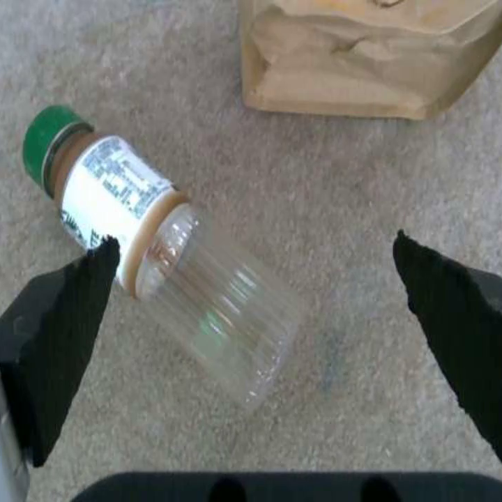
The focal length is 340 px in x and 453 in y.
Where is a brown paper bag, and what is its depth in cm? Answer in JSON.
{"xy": [378, 59], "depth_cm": 20.4}
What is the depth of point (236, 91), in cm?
24.6
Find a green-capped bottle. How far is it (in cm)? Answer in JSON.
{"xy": [162, 247], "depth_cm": 16.9}
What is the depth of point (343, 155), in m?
0.234
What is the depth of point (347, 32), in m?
0.196
